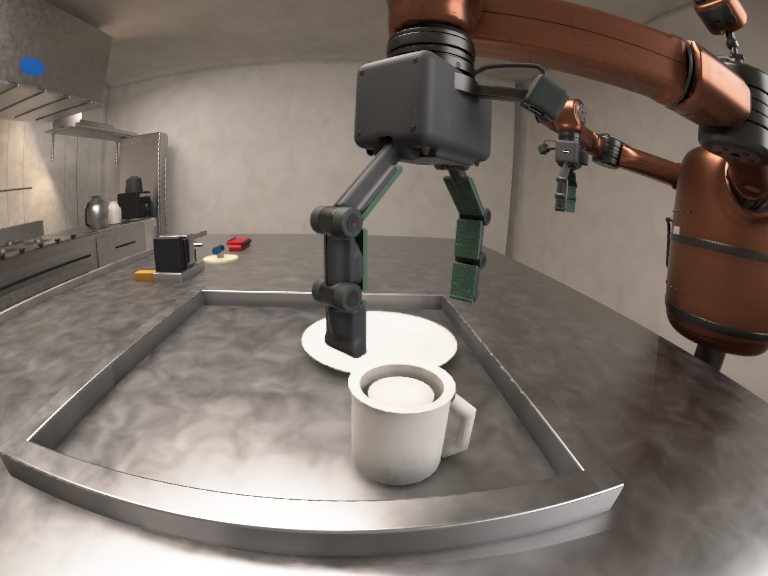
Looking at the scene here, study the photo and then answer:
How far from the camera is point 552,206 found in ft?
14.09

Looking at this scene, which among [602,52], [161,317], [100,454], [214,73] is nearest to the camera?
[602,52]

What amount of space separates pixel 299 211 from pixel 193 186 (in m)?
1.79

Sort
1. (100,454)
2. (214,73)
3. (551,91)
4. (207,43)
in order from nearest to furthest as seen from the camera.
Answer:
(551,91) < (100,454) < (207,43) < (214,73)

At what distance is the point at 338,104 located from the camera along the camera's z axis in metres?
4.67

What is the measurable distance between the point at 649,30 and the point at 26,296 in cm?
353.6

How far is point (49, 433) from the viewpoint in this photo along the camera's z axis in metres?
0.23

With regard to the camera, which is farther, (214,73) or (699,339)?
(214,73)

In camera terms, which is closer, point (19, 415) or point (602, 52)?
point (602, 52)

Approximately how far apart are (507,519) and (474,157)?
270 millimetres

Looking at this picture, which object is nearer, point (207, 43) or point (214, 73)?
point (207, 43)

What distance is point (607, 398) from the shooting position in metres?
0.42

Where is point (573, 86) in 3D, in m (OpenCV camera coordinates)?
(2.384, -2.535, 3.470)

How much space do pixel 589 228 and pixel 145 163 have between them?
601.1cm

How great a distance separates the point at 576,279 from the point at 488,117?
13.769ft

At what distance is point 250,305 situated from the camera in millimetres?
742

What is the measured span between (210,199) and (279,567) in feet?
18.30

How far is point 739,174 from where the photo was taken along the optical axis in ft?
1.03

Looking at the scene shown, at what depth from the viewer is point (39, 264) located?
1966 millimetres

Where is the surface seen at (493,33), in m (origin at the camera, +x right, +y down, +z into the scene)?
(0.091, -0.211, 0.229)

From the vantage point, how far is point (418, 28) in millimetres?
182

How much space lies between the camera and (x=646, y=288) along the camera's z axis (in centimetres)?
261.7

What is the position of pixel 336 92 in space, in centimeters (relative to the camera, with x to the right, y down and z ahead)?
(-70.2, -288.9, 461.6)
